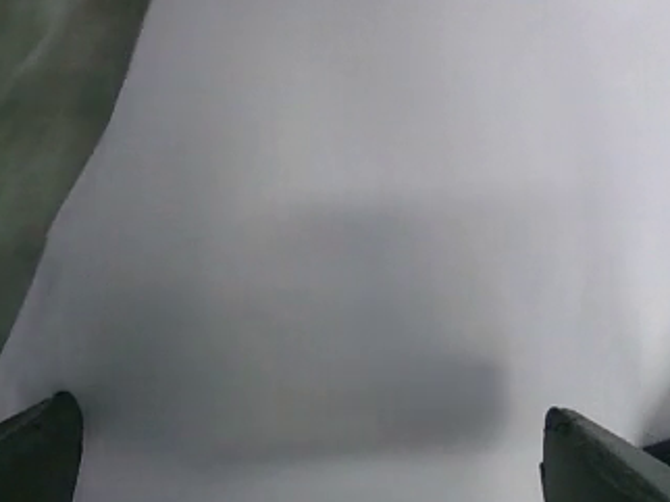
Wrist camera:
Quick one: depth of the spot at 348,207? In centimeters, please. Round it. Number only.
17
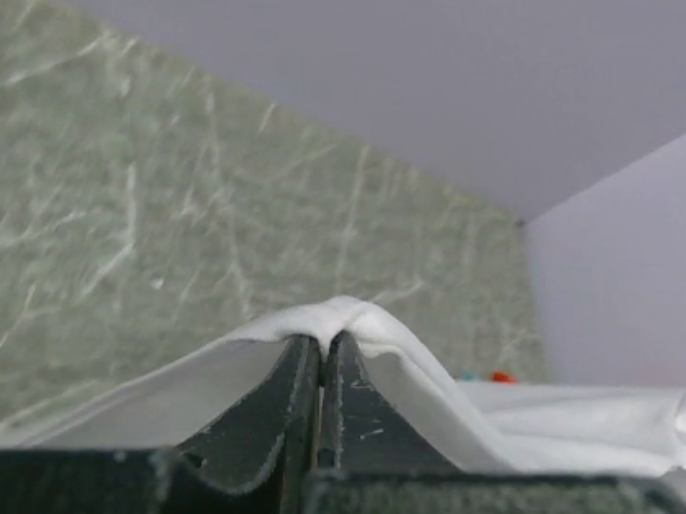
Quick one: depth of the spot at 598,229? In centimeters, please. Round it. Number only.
98
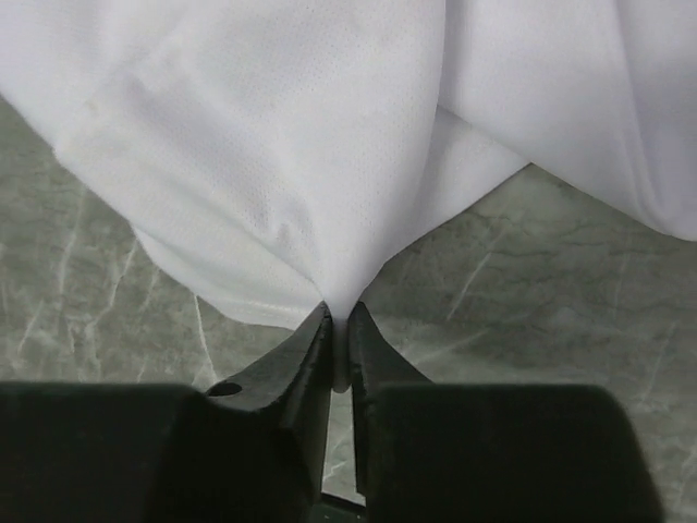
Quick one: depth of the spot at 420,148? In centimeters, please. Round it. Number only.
13
